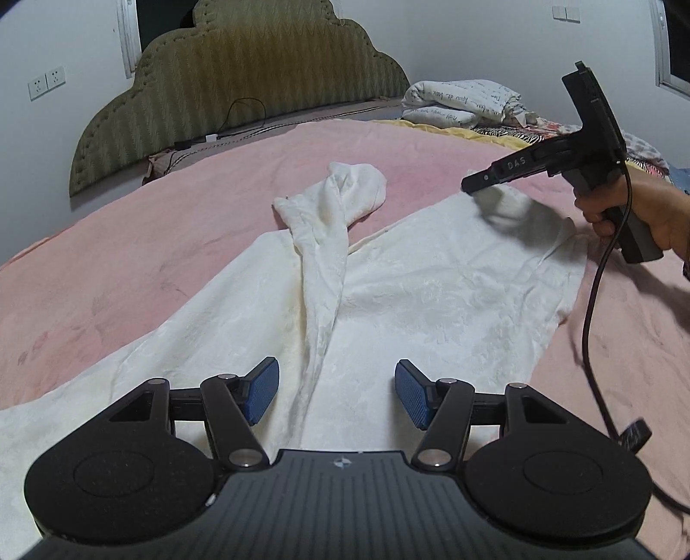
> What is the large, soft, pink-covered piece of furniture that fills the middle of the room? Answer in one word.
Bed
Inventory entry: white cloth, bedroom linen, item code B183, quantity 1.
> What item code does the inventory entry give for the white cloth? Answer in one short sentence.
The item code for the white cloth is B183.
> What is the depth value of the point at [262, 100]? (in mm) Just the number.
1247
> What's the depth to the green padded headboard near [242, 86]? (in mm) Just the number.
1160
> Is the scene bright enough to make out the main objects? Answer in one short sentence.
Yes, the scene is lit well enough to see the main objects clearly.
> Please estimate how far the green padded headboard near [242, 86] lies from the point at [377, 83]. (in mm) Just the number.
827
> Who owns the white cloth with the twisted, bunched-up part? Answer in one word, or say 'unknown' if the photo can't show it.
Unknown
